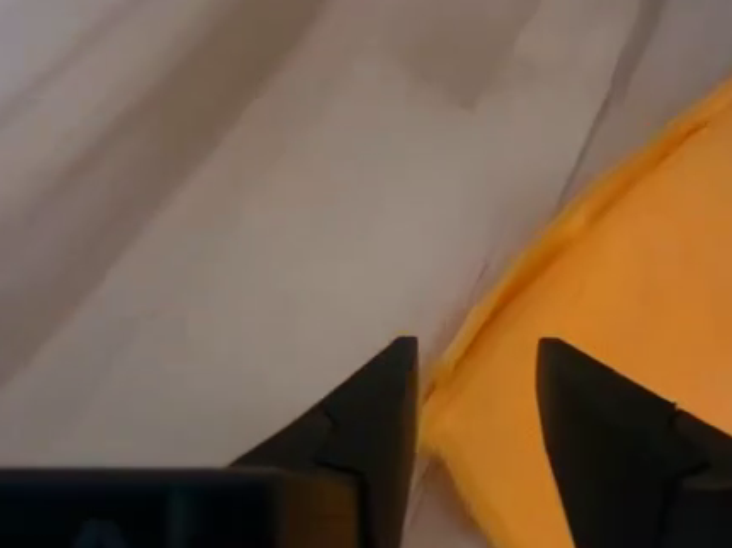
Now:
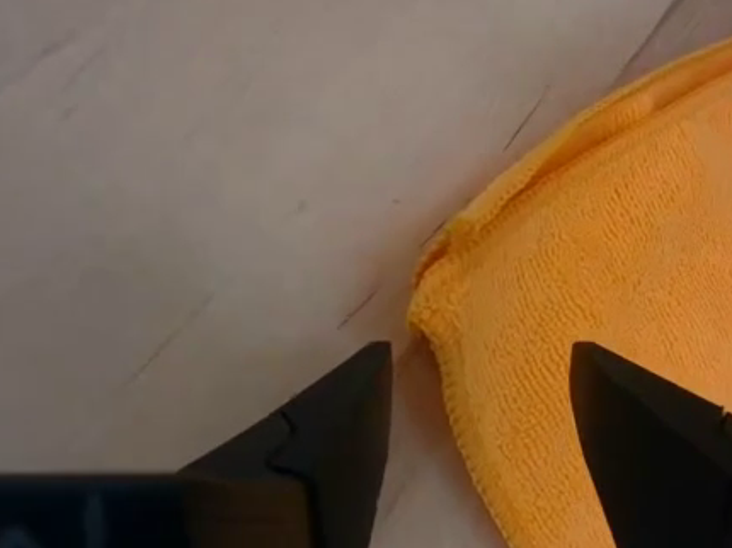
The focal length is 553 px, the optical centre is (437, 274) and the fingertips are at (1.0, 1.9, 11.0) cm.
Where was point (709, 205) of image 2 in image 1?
[662, 280]
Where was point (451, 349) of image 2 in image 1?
[456, 458]
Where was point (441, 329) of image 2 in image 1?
[444, 445]
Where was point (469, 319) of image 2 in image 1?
[469, 433]
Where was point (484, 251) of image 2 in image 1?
[465, 378]
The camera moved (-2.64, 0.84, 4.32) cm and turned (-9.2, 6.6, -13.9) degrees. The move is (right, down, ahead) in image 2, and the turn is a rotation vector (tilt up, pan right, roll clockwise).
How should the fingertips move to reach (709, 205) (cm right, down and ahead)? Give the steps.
Same point in image 1: (662, 280)
Lens distortion: small
Without the rotation = (662, 280) rotated by (9.2, -6.6, 13.9) degrees = (595, 238)
Shift in x = 595 - 709 = -114 px
Pixels from centre = 595 - 437 = 158 px
Depth = (focal length * move right - pixels from centre * move ahead) / shift = (553 * (-2.64) - 158 * 4.32) / (-114) = (-1459.92 - 682.56) / (-114) = -2142.48 / (-114) = 18.8 cm
Right of the camera = (x - centre x) * depth / focal length = (709 - 437) * 18.8 / 553 = 9.2 cm
Down from the camera = (y - centre y) * depth / focal length = (205 - 274) * 18.8 / 553 = -2.3 cm
From the fingertips = (right, down, depth) - fingertips = (9.2, -2.3, 18.8) - (1.0, 1.9, 11.0) = (8.2, -4.2, 7.8) cm
If I closed now, would that point be between the fingertips? no
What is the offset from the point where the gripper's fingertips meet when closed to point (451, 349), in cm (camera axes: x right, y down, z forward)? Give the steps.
Same point in image 1: (456, 458)
Lens distortion: small
Without the rotation = (456, 458) rotated by (9.2, -6.6, 13.9) degrees = (360, 357)
Shift in x = 360 - 451 = -91 px
Pixels from centre = 360 - 437 = -77 px
Depth = (focal length * move right - pixels from centre * move ahead) / shift = (553 * (-2.64) - (-77) * 4.32) / (-91) = (-1459.92 - (-332.64)) / (-91) = -1127.28 / (-91) = 12.4 cm
Right of the camera = (x - centre x) * depth / focal length = (451 - 437) * 12.4 / 553 = 0.3 cm
Down from the camera = (y - centre y) * depth / focal length = (349 - 274) * 12.4 / 553 = 1.7 cm
From the fingertips = (right, down, depth) - fingertips = (0.3, 1.7, 12.4) - (1.0, 1.9, 11.0) = (-0.7, -0.2, 1.4) cm
If I closed now, would that point be between the fingertips? maybe
